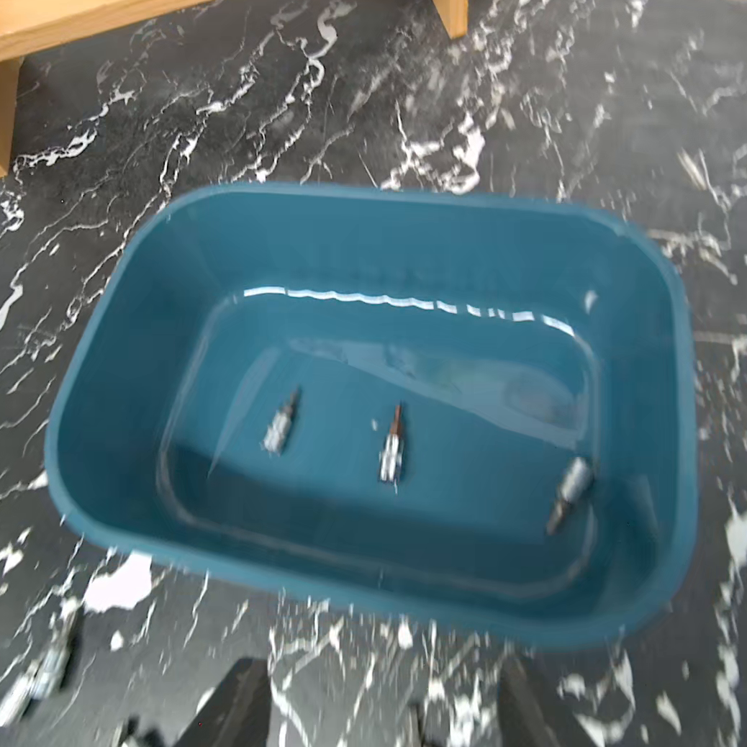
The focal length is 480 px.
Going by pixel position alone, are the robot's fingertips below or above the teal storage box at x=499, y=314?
In the photo, the robot's fingertips are below the teal storage box at x=499, y=314.
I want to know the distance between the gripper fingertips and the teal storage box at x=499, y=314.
The gap between the jaw tips and the teal storage box at x=499, y=314 is about 20.0 cm.
